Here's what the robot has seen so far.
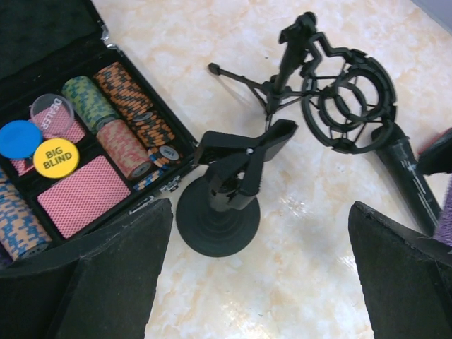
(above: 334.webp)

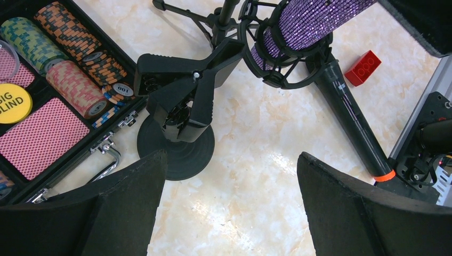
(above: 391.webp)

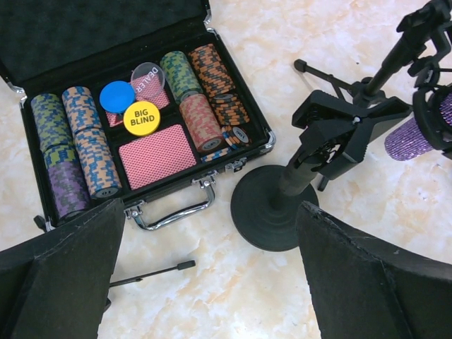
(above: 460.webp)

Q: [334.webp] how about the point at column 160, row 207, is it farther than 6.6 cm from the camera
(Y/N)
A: Y
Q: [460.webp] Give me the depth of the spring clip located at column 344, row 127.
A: The camera is 18.6 cm from the spring clip located at column 344, row 127.
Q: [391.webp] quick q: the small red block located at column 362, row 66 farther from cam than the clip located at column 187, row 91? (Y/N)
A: Y
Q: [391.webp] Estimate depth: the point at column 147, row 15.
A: The point at column 147, row 15 sits about 36.5 cm away.
